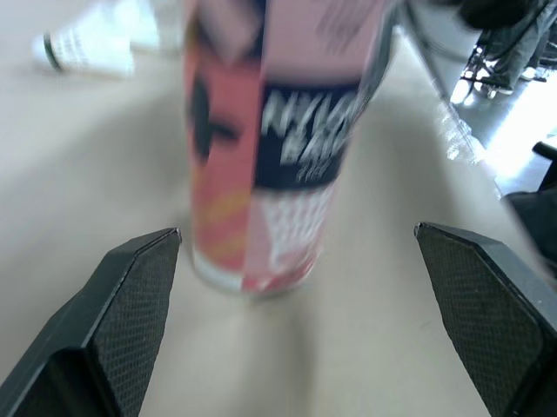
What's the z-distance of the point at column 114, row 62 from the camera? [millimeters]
about 297 mm
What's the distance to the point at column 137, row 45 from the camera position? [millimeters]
about 353 mm
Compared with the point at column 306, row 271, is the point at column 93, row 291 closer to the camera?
yes
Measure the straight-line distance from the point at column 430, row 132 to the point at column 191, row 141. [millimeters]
about 262 mm
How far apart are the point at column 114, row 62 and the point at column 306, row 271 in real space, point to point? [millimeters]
about 262 mm
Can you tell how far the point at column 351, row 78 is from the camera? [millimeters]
about 93 mm
